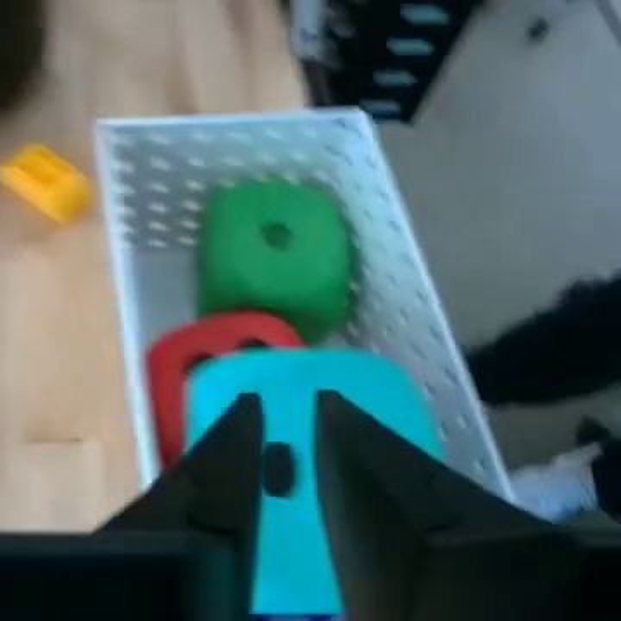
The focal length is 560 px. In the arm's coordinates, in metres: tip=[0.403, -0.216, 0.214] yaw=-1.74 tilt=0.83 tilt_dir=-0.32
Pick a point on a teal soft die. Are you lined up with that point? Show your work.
Teal soft die: pixel (287, 376)
Where the gripper would land if lowered vertically: (191, 531)
Error right in the image ~ 0.015 m
Error up in the image ~ 0.030 m
Image right, in the arm's axes = (cos(yaw), sin(yaw)) = (cos(-1.74), sin(-1.74)) = (-0.168, -0.986)
Image up, in the arm's axes = (-sin(yaw), cos(yaw)) = (0.986, -0.168)
Move = error right * image right + error up * image up = 0.015 * (-0.168, -0.986) + 0.030 * (0.986, -0.168) = (0.027, -0.020) m
Goal = tip + move = (0.403, -0.216) + (0.027, -0.020) = (0.430, -0.236) m
Distance to move = sqrt(0.027**2 + (-0.020)**2) = 0.034 m
Lined up (within 0.02 m)? 0.034 >= 0.02, so no
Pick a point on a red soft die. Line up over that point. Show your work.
Red soft die: pixel (225, 333)
Where the gripper would land if lowered vertically: (191, 531)
Error right in the image ~ 0.005 m
Error up in the image ~ 0.081 m
Image right, in the arm's axes = (cos(yaw), sin(yaw)) = (cos(-1.74), sin(-1.74)) = (-0.168, -0.986)
Image up, in the arm's axes = (-sin(yaw), cos(yaw)) = (0.986, -0.168)
Move = error right * image right + error up * image up = 0.005 * (-0.168, -0.986) + 0.081 * (0.986, -0.168) = (0.079, -0.019) m
Goal = tip + move = (0.403, -0.216) + (0.079, -0.019) = (0.482, -0.235) m
Distance to move = sqrt(0.079**2 + (-0.019)**2) = 0.081 m
Already lined up (within 0.02 m)? 0.081 >= 0.02, so no
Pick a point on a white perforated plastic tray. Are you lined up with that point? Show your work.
White perforated plastic tray: pixel (168, 157)
Where the gripper would land if lowered vertically: (191, 531)
Error right in the image ~ -0.028 m
Error up in the image ~ 0.176 m
Image right, in the arm's axes = (cos(yaw), sin(yaw)) = (cos(-1.74), sin(-1.74)) = (-0.168, -0.986)
Image up, in the arm's axes = (-sin(yaw), cos(yaw)) = (0.986, -0.168)
Move = error right * image right + error up * image up = -0.028 * (-0.168, -0.986) + 0.176 * (0.986, -0.168) = (0.178, -0.002) m
Goal = tip + move = (0.403, -0.216) + (0.178, -0.002) = (0.581, -0.218) m
Distance to move = sqrt(0.178**2 + (-0.002)**2) = 0.178 m
Lined up (within 0.02 m)? 0.178 >= 0.02, so no
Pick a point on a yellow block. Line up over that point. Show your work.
Yellow block: pixel (37, 173)
Where the gripper would land if lowered vertically: (191, 531)
Error right in the image ~ -0.114 m
Error up in the image ~ 0.220 m
Image right, in the arm's axes = (cos(yaw), sin(yaw)) = (cos(-1.74), sin(-1.74)) = (-0.168, -0.986)
Image up, in the arm's axes = (-sin(yaw), cos(yaw)) = (0.986, -0.168)
Move = error right * image right + error up * image up = -0.114 * (-0.168, -0.986) + 0.220 * (0.986, -0.168) = (0.236, 0.075) m
Goal = tip + move = (0.403, -0.216) + (0.236, 0.075) = (0.639, -0.141) m
Distance to move = sqrt(0.236**2 + 0.075**2) = 0.248 m
Already lined up (within 0.02 m)? 0.248 >= 0.02, so no
